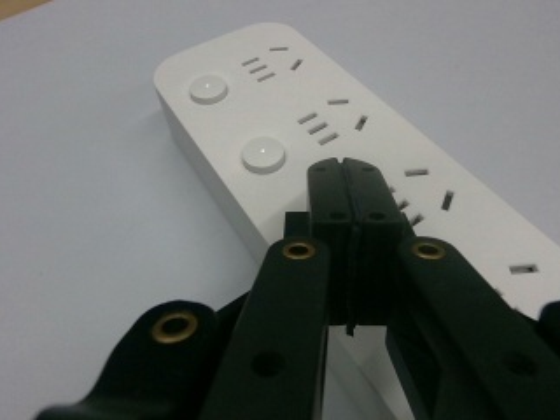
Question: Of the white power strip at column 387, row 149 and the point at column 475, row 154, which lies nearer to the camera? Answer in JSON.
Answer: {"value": "white power strip at column 387, row 149"}

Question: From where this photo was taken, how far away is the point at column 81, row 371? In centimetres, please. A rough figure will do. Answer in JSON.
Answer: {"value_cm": 13}

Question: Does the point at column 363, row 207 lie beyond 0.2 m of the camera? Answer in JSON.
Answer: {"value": false}

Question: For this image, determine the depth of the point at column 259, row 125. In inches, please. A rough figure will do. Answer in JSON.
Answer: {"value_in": 5}

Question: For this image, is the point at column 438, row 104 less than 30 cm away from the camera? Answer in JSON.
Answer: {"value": true}

